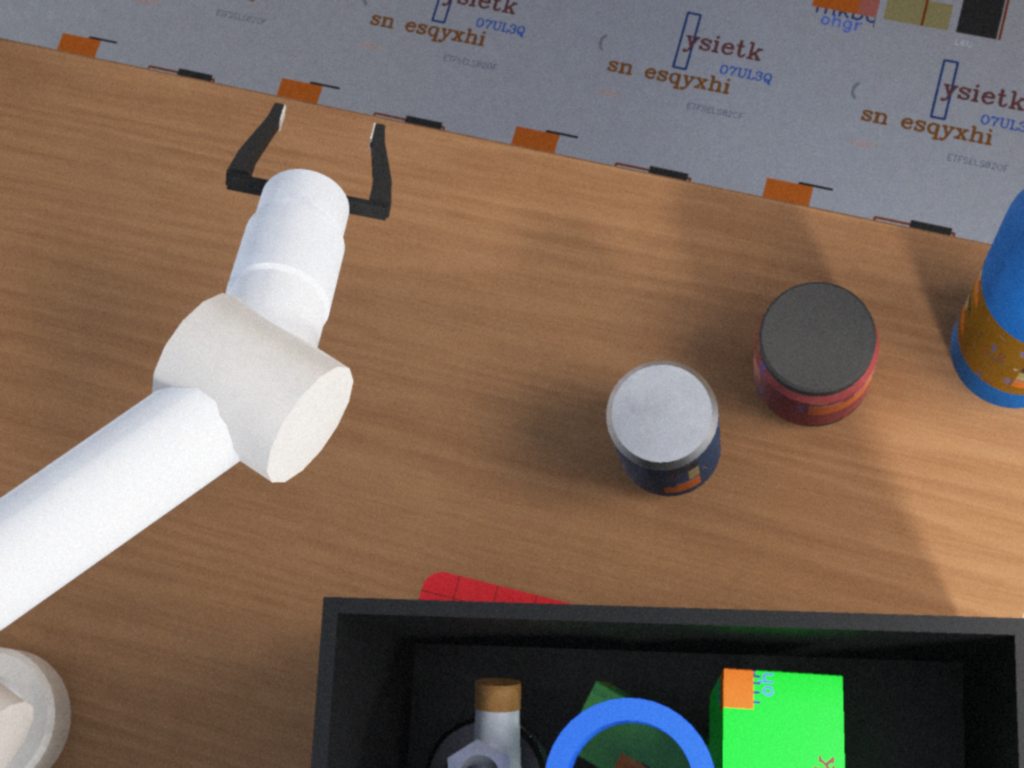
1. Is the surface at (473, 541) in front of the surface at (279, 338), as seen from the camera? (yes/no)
No.
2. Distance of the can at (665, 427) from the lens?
39.8 in.
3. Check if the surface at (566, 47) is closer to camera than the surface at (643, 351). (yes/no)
No.
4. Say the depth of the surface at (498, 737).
38.9 in.
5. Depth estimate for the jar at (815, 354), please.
40.2 in.
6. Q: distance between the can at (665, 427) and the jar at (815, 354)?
4.4 in.
